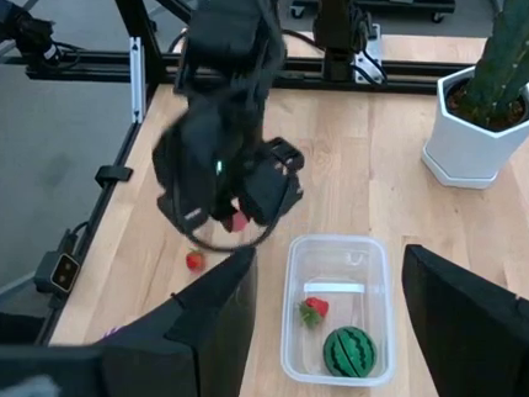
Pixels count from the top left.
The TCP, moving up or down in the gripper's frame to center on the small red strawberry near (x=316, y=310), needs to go 10 inches down.
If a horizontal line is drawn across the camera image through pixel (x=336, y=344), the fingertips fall above it.
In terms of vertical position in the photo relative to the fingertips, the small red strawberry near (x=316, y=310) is further down.
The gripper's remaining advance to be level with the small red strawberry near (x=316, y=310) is 13 inches.
